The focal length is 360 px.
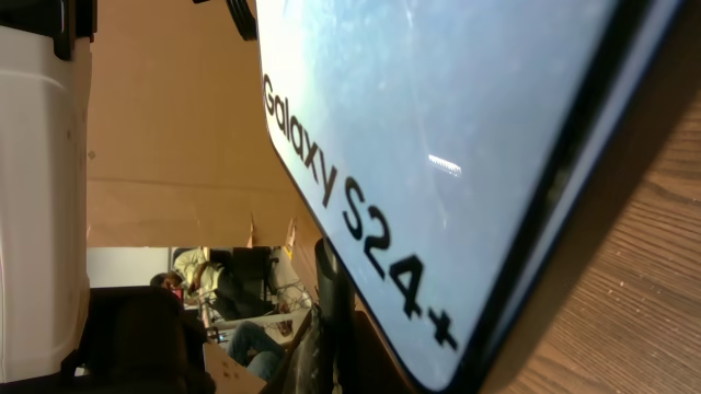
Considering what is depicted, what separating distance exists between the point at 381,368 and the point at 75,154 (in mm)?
178

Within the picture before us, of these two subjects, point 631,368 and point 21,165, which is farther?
point 631,368

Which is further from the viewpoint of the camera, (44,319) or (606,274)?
(606,274)

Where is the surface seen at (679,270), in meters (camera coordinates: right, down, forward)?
(0.220, 0.050, 0.234)

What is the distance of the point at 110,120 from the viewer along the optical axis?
71.1cm

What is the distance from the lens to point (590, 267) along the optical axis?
0.929 ft

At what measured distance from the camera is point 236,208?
855 mm

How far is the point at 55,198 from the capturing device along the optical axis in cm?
16.6

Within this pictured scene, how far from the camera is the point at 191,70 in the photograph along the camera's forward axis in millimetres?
737

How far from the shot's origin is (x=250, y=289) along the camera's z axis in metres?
3.850

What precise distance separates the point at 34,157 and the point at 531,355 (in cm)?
38.7

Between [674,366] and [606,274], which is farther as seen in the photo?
[606,274]

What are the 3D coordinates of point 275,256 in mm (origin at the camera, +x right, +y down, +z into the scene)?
(-804, 683, 3966)

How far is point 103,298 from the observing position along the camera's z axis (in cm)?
25.0

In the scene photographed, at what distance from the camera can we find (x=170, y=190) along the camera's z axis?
2.601 feet

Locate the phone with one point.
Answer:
(438, 131)

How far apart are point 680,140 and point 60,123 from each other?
358 millimetres

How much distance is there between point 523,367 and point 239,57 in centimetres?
74.5
